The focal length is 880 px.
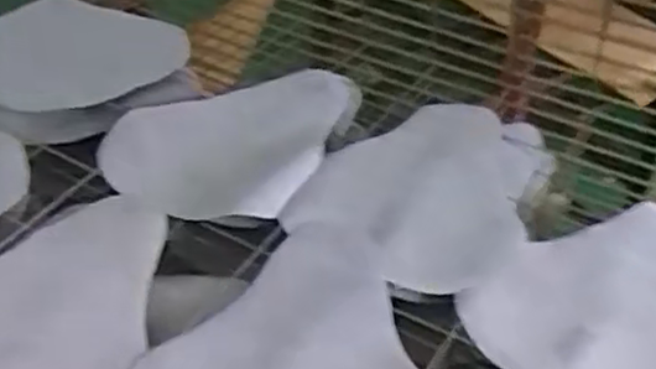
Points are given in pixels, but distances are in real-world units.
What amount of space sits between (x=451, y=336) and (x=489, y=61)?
0.45 meters

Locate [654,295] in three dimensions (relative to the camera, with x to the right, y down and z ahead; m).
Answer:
(0.302, 0.103, 0.808)

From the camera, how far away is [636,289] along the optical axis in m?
0.81

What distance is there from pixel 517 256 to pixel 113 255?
386 mm

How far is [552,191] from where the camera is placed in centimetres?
99.4

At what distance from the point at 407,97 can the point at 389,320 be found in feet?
1.48

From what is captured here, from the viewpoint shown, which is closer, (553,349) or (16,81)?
(553,349)

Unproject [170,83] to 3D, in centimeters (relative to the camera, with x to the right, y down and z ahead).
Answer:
(-19.2, -12.3, 107.4)

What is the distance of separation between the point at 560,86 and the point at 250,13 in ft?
1.54

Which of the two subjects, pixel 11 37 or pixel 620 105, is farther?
pixel 11 37

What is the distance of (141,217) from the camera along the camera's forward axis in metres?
0.87

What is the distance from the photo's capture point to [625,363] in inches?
29.45

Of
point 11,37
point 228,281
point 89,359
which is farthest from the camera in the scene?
point 11,37

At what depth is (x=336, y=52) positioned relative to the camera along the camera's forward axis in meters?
1.18

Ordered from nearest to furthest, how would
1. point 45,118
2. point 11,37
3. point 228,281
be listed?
point 228,281
point 45,118
point 11,37

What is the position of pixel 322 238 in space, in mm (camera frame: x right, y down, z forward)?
(-5, 53, 868)

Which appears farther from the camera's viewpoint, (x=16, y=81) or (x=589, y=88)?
(x=16, y=81)

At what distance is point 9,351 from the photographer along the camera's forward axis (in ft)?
2.50

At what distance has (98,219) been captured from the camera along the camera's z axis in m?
0.88

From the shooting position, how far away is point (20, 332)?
77.4 centimetres

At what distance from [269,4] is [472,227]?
21.30 inches

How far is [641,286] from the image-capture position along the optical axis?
2.671 feet

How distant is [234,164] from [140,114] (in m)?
0.14
